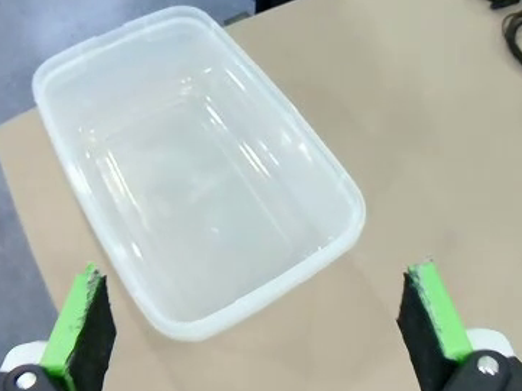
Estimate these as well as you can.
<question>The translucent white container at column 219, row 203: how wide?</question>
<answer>around 214 mm</answer>
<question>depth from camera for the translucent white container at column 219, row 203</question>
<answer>around 563 mm</answer>
